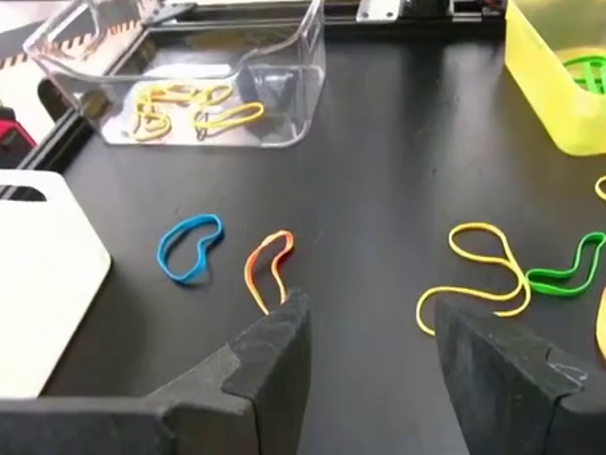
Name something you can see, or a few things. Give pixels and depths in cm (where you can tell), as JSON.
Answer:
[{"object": "clear basket", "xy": [194, 71]}, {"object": "yellow-green basket", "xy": [598, 71], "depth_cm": 41.5}]

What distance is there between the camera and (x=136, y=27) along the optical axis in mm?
572

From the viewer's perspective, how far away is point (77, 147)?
0.47 m

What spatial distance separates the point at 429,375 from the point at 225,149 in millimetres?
287

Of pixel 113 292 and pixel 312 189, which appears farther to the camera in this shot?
pixel 312 189

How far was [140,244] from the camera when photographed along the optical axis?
0.37 meters

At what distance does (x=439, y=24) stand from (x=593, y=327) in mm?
393

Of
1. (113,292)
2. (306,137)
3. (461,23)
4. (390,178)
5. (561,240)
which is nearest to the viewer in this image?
(561,240)

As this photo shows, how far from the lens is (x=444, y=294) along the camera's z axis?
0.958 ft

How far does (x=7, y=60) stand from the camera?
8.479 feet

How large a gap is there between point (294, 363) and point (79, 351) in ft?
0.94

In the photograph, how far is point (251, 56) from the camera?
348 mm

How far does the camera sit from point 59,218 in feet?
0.98

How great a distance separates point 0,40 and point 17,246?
3.13m

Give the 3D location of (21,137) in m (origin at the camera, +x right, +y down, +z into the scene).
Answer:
(-0.967, -0.309, 1.557)

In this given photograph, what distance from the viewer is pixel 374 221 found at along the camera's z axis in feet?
1.13

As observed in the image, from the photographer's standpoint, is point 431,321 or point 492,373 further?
point 431,321

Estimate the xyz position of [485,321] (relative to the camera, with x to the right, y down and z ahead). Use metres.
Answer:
(0.037, 0.019, 0.084)
